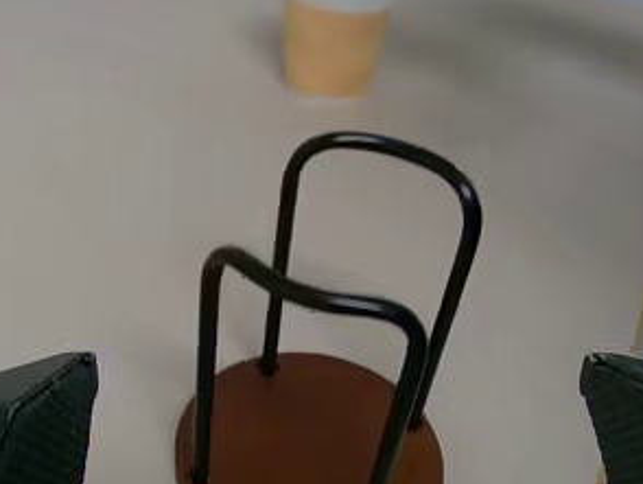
**Question:** Could you check which is nearer to the camera, the spot at <66, 428> or the spot at <182, 463>?
**Answer:** spot at <66, 428>

**Question:** distance from the spot at <326, 104> to the spot at <626, 185>, in cm? Digits only.
**Answer:** 18

**Question:** Is the spot at <326, 104> more than 30 centimetres from where the picture was taken? (yes/no)
**Answer:** Yes

**Question:** Roughly how far is the spot at <333, 44> from the spot at <208, 458> in the actual scene, in cm? Digits only.
**Answer:** 30

**Question:** How much farther from the camera is the spot at <626, 185> than the spot at <208, 458>, in cm? Digits only.
**Answer:** 22

**Question:** Could you work out the distance between the spot at <66, 428> and the spot at <182, 463>, in cm? Digits only.
**Answer:** 22

